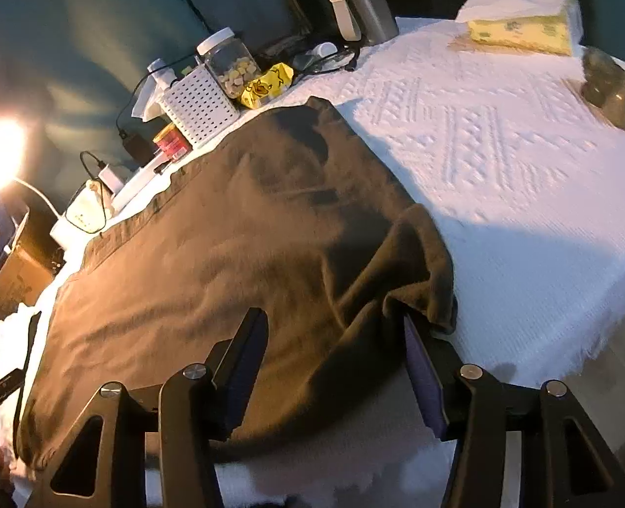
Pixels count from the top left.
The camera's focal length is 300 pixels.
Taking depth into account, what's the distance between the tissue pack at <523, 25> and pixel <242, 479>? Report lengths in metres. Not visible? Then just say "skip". 0.404
